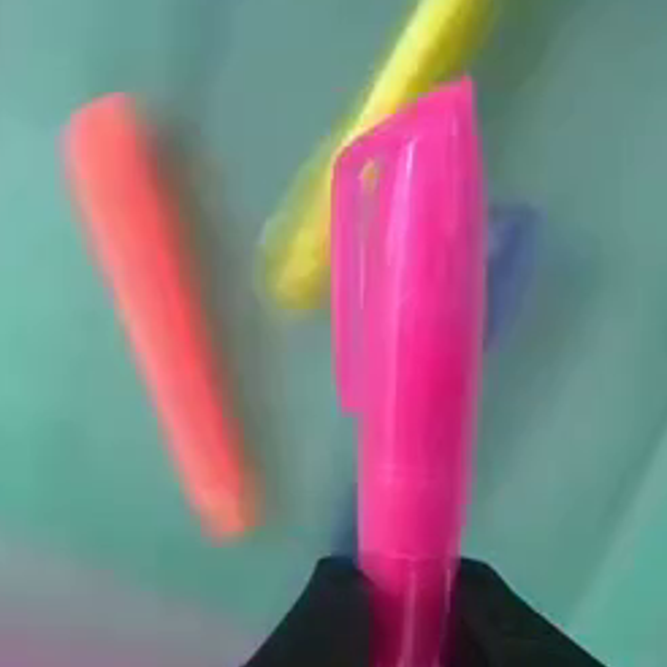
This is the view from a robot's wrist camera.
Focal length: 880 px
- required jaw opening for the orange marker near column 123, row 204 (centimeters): 1.5
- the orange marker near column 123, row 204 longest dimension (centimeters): 8.8
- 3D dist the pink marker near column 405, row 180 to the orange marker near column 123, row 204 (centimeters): 9.3
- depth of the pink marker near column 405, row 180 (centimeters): 8.3
